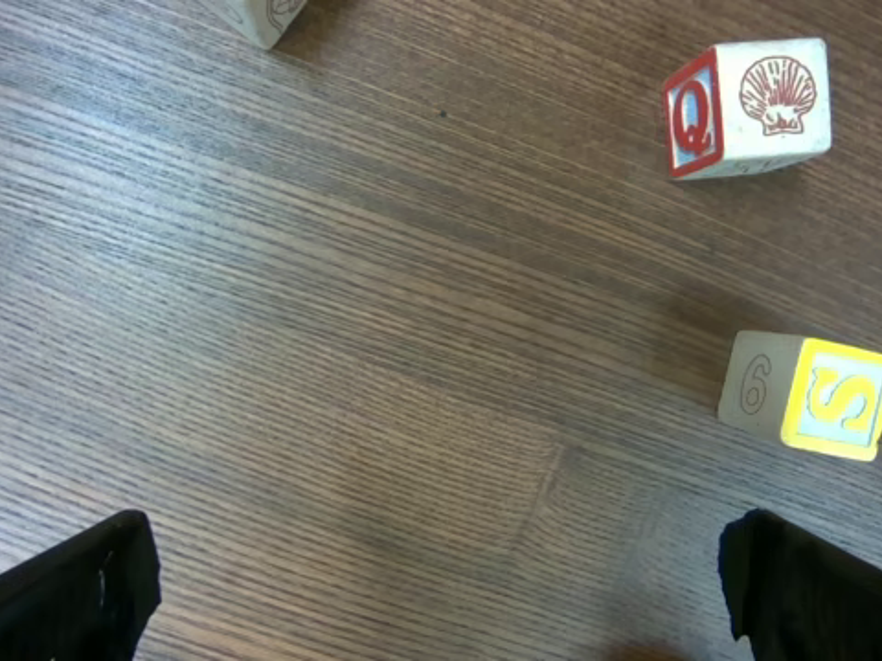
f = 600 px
- Does the hand's line of travel pass the small wooden cube seen at x=809, y=386 at a distance of 2 inches or less?
a: Yes b: No
- b
